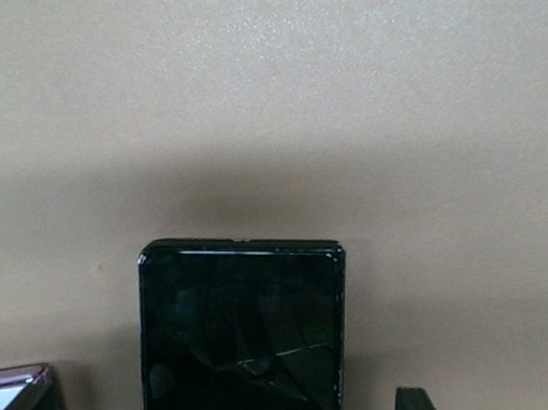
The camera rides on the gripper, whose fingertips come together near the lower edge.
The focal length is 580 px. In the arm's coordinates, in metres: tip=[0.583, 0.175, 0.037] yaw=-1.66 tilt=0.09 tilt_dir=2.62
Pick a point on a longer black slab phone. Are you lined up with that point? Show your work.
Longer black slab phone: pixel (240, 316)
Where the gripper would land: (237, 347)
Gap right in the image ≈ 0.002 m
Gap up in the image ≈ 0.011 m
Image right, in the arm's axes = (cos(yaw), sin(yaw)) = (cos(-1.66), sin(-1.66)) = (-0.089, -0.996)
Image up, in the arm's axes = (-sin(yaw), cos(yaw)) = (0.996, -0.089)
Move = gap right · image right + gap up · image up = 0.002 · (-0.089, -0.996) + 0.011 · (0.996, -0.089) = (0.011, -0.003) m
Goal = tip + move = (0.583, 0.175) + (0.011, -0.003) = (0.594, 0.172) m
Length of the move = √(0.011² + (-0.003)²) = 0.011 m
Lined up (within 0.02 m)? 0.011 < 0.02, so yes
